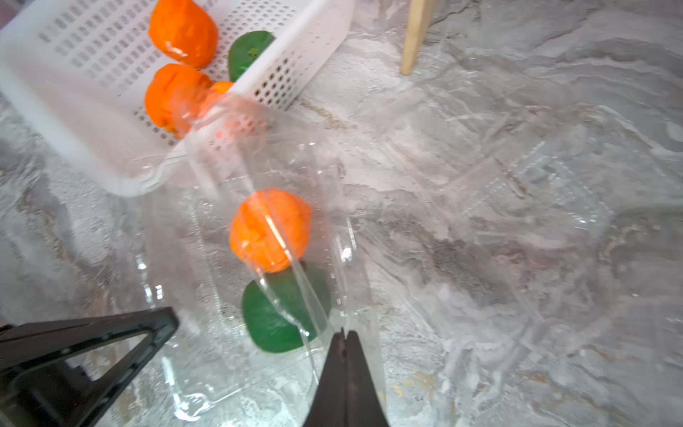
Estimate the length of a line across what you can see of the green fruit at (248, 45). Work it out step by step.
Real size ≈ 5.7 cm
Edge pixels: (228, 68), (263, 30)
Size in the image = √((263 - 228)² + (68 - 30)²) = 52 px
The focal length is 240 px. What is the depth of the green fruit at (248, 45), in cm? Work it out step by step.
Depth = focal length × real size / size in the image = 240 × 5.7 / 52 = 26.3 cm
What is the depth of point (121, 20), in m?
0.285
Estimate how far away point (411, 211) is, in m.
0.262
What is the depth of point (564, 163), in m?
0.262
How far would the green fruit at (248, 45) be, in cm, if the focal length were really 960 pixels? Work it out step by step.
Depth = focal length × real size / size in the image = 960 × 5.7 / 52 = 105.2 cm
